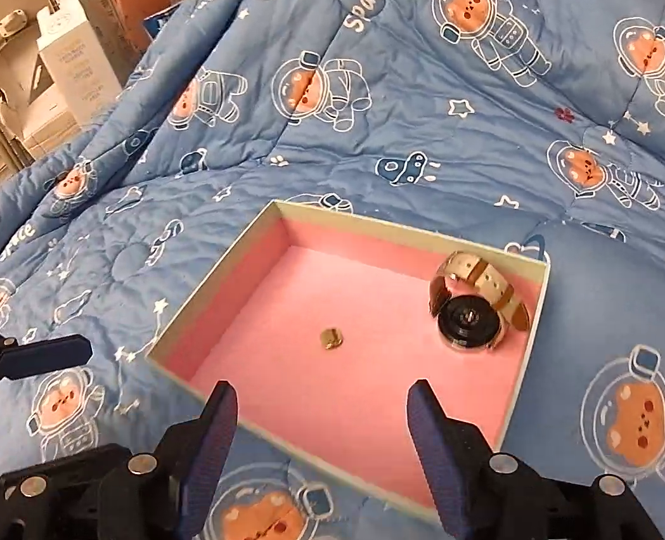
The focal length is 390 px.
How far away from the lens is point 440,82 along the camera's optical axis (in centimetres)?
36.1

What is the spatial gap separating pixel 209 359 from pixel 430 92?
32.7cm

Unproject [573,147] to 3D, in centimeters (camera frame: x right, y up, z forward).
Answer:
(23.2, 12.0, 31.0)

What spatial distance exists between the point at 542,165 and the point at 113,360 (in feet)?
1.34

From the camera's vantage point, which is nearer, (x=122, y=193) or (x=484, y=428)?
(x=484, y=428)

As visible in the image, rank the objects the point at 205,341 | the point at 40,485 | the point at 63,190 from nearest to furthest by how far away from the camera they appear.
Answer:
the point at 40,485
the point at 205,341
the point at 63,190

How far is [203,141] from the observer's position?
0.43 metres

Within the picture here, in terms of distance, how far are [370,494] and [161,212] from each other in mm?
349

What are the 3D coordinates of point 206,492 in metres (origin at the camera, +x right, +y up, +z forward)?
(-0.030, -0.052, 0.078)

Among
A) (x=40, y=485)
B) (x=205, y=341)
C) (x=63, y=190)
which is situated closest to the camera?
(x=40, y=485)

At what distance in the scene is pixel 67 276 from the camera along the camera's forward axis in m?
0.36

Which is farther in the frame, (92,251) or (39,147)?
(39,147)

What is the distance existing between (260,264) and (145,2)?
2.801 ft

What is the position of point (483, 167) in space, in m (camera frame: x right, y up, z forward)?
(0.138, 0.094, 0.329)

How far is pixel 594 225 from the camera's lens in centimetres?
27.1

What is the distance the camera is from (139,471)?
0.07 meters

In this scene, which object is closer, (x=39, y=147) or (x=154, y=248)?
(x=154, y=248)

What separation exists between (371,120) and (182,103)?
0.721 ft

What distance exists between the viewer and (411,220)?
12.12 inches

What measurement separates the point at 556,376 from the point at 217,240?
291mm

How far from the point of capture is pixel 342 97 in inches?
14.81

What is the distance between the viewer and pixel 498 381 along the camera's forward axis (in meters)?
0.21

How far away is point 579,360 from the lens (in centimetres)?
19.5
